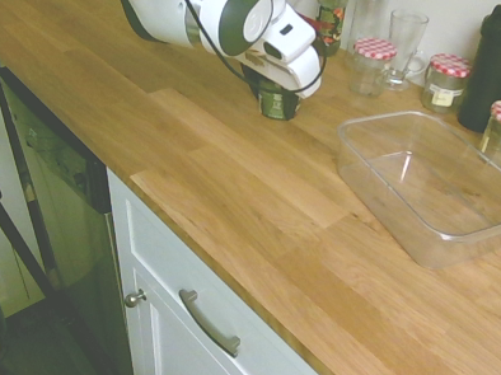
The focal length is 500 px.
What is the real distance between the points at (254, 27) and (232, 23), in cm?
3.9
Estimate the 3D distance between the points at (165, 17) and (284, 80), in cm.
22.1
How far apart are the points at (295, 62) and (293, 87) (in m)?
0.057
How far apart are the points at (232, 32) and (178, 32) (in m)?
0.072
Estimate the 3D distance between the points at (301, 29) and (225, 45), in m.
0.151
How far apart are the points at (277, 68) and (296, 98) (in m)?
0.090
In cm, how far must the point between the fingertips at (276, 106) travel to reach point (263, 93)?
3.5
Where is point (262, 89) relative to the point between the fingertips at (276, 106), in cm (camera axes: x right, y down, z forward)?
-2.5, -3.0, 0.2
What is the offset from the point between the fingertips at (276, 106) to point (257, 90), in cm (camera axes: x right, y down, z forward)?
-3.4, -2.6, -0.7
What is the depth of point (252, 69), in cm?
83.8
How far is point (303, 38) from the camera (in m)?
0.694
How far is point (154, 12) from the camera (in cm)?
60.7
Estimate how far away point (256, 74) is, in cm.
85.3
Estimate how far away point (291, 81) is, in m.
0.748
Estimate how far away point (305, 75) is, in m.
0.720
